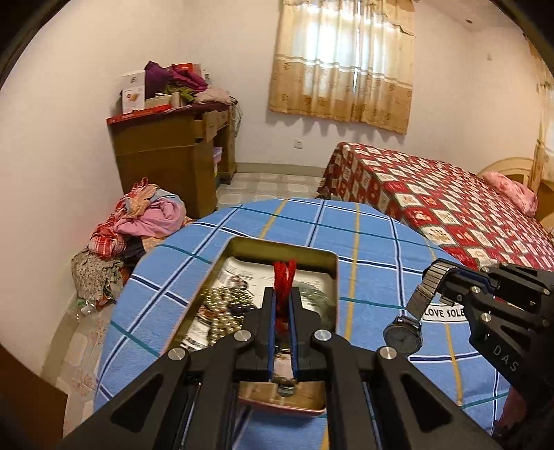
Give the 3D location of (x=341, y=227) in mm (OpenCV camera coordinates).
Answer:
(115, -21, 384)

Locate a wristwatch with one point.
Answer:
(403, 338)

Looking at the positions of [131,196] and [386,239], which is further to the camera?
[131,196]

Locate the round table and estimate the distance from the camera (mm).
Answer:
(364, 235), 368 mm

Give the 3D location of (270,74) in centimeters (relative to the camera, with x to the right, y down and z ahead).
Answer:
(-8.3, -155.9, 159.0)

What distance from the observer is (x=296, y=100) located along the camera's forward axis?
1.718 m

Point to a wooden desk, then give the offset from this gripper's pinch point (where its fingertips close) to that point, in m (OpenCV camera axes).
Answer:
[173,156], offset (-0.575, -0.482, 0.863)

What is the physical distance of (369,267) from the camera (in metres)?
0.309

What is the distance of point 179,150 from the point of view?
97.5 cm

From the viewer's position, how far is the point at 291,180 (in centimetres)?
213.8

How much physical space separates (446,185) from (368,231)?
827 millimetres

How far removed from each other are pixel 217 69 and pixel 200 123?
47.65 inches

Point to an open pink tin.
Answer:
[331,268]

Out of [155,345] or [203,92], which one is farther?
[203,92]

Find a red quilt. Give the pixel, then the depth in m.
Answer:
[450,204], 0.563 m

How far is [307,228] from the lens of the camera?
0.377 m

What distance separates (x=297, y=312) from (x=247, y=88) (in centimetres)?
219.3

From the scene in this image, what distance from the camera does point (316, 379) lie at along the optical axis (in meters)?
0.065

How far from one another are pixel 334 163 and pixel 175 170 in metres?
1.015

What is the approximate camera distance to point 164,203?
1.026m

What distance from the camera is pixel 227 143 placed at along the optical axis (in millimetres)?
1720

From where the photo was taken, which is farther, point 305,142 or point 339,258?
point 305,142

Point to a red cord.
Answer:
(285, 277)
